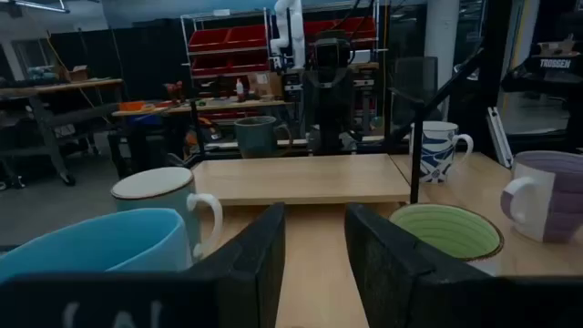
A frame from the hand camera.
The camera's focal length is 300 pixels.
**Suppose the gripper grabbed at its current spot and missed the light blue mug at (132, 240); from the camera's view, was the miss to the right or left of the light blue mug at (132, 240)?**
Right

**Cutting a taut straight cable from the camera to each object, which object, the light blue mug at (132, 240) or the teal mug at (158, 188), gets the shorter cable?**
The light blue mug

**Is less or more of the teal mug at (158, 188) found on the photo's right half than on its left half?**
Less

